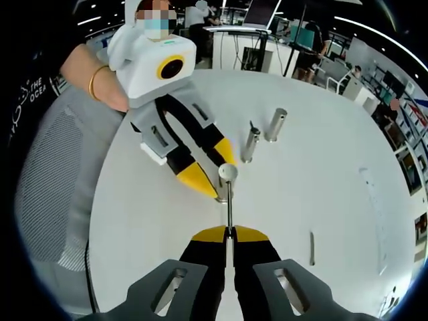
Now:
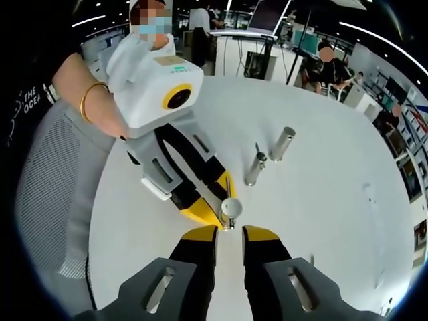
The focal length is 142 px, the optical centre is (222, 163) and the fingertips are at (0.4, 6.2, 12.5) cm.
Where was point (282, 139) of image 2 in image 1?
[275, 119]
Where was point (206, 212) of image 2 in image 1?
[201, 178]
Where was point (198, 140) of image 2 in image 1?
[197, 108]
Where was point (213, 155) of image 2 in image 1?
[212, 123]
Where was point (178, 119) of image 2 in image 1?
[177, 90]
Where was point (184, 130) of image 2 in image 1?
[183, 100]
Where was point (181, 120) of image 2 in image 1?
[180, 90]
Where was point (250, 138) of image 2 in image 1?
[246, 121]
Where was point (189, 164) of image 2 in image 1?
[189, 131]
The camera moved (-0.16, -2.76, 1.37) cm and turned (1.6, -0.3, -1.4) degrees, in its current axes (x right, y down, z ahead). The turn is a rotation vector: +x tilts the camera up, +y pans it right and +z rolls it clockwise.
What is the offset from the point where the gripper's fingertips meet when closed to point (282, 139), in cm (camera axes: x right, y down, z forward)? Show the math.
Same point in image 1: (275, 119)
Lens distortion: too large to triangulate
Estimated depth ≈ 20.1 cm
Right of the camera ≈ 9.1 cm
Down from the camera ≈ -3.7 cm
From the fingertips = (right, down, depth) - fingertips = (9.1, -3.7, 20.1) - (0.4, 6.2, 12.5) = (8.7, -9.9, 7.6) cm
Between the fingers? no
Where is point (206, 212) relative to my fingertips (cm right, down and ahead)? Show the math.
Same point in image 1: (201, 178)
Lens distortion: too large to triangulate
Estimated depth ≈ 13.3 cm
Right of the camera ≈ -1.5 cm
Down from the camera ≈ 4.9 cm
From the fingertips = (right, down, depth) - fingertips = (-1.5, 4.9, 13.3) - (0.4, 6.2, 12.5) = (-1.9, -1.3, 0.8) cm
Between the fingers? maybe
